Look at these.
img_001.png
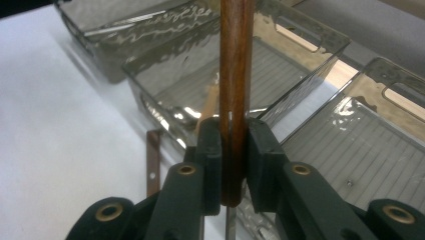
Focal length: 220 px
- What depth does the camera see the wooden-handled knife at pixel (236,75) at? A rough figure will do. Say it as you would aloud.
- eighty-one millimetres
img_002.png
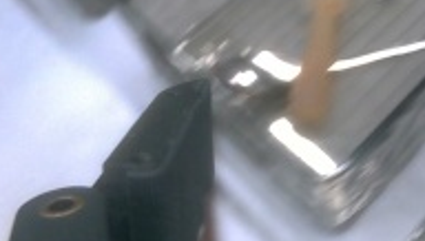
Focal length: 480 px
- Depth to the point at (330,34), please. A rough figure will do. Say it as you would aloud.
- two hundred fifty-three millimetres
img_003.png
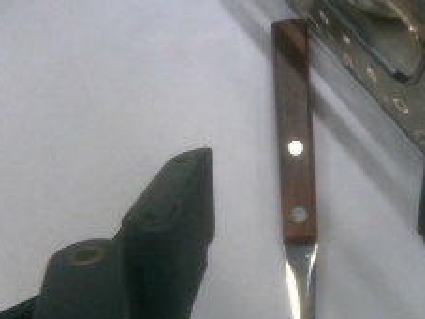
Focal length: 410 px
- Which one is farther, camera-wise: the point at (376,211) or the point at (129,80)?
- the point at (129,80)
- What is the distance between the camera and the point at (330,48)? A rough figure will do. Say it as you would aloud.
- one hundred seventy-four millimetres
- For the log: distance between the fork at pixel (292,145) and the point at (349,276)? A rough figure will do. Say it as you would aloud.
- fifty-six millimetres
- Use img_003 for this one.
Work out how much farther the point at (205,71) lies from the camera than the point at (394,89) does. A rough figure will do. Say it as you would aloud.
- forty-seven millimetres
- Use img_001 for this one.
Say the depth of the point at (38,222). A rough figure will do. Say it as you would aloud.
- two hundred seventeen millimetres
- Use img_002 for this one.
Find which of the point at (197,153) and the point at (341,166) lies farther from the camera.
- the point at (341,166)
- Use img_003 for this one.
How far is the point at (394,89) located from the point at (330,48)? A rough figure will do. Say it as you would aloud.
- forty-two millimetres
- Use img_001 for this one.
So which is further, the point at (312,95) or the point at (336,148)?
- the point at (312,95)
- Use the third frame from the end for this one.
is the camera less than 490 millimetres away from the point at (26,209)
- yep
